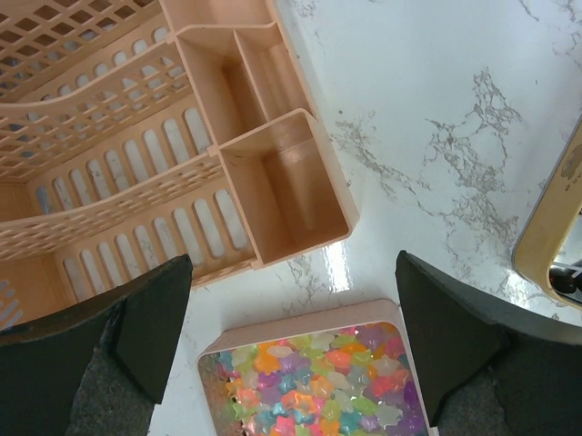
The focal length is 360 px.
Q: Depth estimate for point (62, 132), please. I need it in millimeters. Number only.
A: 303
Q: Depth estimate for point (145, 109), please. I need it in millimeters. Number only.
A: 319
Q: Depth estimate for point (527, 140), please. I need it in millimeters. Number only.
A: 267
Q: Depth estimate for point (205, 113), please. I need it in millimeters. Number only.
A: 231
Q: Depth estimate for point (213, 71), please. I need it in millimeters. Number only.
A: 271
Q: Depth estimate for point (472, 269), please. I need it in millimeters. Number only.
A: 285
